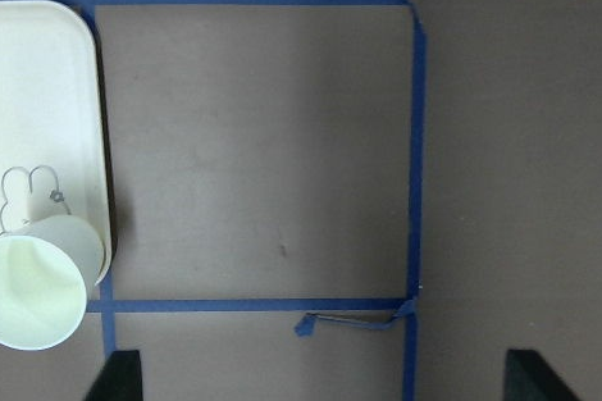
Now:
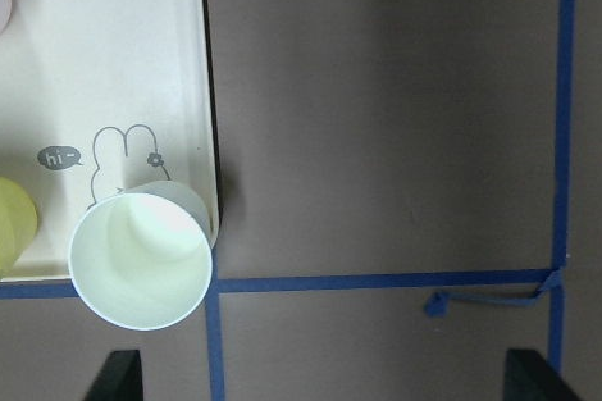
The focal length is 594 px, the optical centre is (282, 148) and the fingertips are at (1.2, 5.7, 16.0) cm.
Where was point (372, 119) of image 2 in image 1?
[248, 167]
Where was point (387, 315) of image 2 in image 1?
[262, 335]
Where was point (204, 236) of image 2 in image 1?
[79, 271]
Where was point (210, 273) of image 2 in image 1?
[87, 302]
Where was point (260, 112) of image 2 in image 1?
[150, 157]
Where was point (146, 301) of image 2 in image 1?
[36, 324]
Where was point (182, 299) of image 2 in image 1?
[63, 324]
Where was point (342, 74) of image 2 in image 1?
[221, 128]
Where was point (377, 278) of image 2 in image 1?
[253, 302]
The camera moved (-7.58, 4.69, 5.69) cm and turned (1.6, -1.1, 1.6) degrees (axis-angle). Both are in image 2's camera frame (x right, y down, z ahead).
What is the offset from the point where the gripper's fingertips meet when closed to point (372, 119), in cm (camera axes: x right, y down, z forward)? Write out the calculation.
Same point in image 1: (248, 167)
Lens distortion: small
Without the rotation = (248, 167) rotated by (-1.6, 1.1, -1.6) degrees = (260, 184)
Shift in x = 260 - 372 = -112 px
Pixels from centre = 260 - 282 = -22 px
Depth = (focal length * move right - pixels from centre * move ahead) / shift = (594 * (-7.58) - (-22) * 5.69) / (-112) = (-4502.52 - (-125.18)) / (-112) = -4377.34 / (-112) = 39.1 cm
Right of the camera = (x - centre x) * depth / focal length = (372 - 282) * 39.1 / 594 = 5.9 cm
Down from the camera = (y - centre y) * depth / focal length = (119 - 148) * 39.1 / 594 = -1.9 cm
From the fingertips = (right, down, depth) - fingertips = (5.9, -1.9, 39.1) - (1.2, 5.7, 16.0) = (4.7, -7.6, 23.1) cm
Between the fingers? no
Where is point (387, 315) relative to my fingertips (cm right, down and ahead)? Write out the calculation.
Same point in image 1: (262, 335)
Lens distortion: small
Without the rotation = (262, 335) rotated by (-1.6, 1.1, -1.6) degrees = (279, 354)
Shift in x = 279 - 387 = -108 px
Pixels from centre = 279 - 282 = -3 px
Depth = (focal length * move right - pixels from centre * move ahead) / shift = (594 * (-7.58) - (-3) * 5.69) / (-108) = (-4502.52 - (-17.07)) / (-108) = -4485.45 / (-108) = 41.5 cm
Right of the camera = (x - centre x) * depth / focal length = (387 - 282) * 41.5 / 594 = 7.3 cm
Down from the camera = (y - centre y) * depth / focal length = (315 - 148) * 41.5 / 594 = 11.7 cm
From the fingertips = (right, down, depth) - fingertips = (7.3, 11.7, 41.5) - (1.2, 5.7, 16.0) = (6.1, 6.0, 25.5) cm
Between the fingers? no
